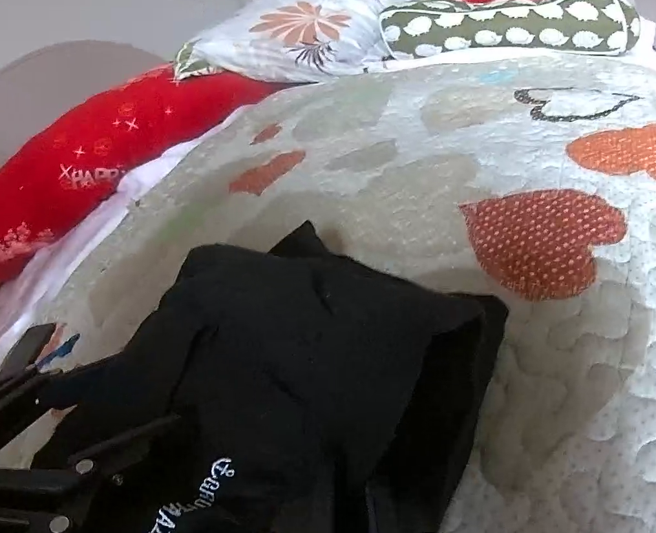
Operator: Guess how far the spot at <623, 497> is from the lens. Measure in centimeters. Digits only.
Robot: 9
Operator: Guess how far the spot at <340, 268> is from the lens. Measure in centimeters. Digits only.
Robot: 17
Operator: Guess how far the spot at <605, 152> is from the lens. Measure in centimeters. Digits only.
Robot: 22
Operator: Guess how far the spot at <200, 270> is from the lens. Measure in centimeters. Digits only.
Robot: 21
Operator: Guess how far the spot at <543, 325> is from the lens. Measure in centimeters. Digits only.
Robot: 15
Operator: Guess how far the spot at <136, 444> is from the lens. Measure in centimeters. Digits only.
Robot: 13
